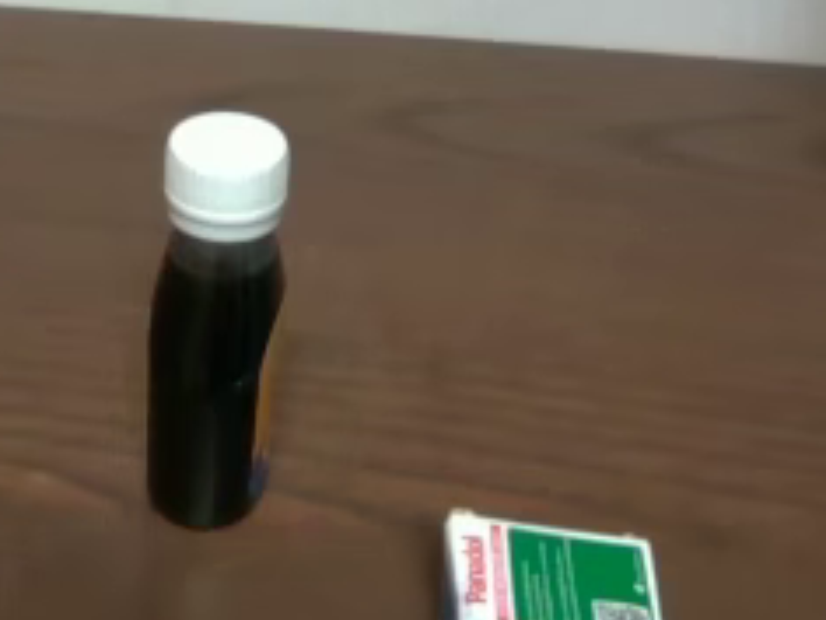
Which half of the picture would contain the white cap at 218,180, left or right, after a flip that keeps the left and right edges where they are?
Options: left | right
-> left
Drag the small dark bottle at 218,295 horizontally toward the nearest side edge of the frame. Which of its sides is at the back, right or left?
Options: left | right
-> right
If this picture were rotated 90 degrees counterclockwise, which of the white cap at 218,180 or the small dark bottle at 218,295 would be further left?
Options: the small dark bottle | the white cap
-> the white cap
